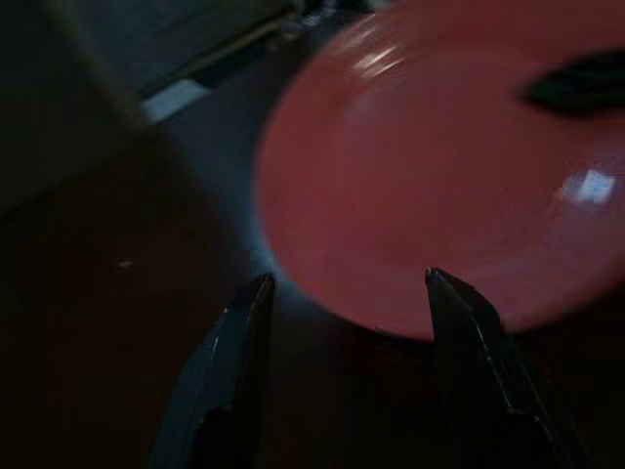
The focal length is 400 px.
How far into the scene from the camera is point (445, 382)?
0.093 metres

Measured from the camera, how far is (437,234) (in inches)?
7.32

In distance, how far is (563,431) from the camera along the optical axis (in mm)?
61

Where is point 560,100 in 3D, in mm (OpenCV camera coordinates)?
(117, -63, 188)

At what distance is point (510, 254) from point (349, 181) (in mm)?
97

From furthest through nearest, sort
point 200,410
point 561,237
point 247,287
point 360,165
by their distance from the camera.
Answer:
point 360,165 → point 561,237 → point 247,287 → point 200,410

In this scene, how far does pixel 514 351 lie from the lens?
74mm

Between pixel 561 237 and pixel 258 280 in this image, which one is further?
pixel 561 237

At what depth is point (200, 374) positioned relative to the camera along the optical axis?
7.1 cm

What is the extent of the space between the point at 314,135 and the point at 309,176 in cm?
3.0

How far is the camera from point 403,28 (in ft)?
0.808

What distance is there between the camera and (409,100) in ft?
0.785

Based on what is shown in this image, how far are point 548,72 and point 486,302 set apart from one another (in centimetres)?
16.6

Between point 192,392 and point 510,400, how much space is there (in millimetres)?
54

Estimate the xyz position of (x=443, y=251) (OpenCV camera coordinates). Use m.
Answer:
(0.058, 0.009, 0.179)

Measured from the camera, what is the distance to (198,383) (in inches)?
2.73

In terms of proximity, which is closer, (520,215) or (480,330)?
(480,330)
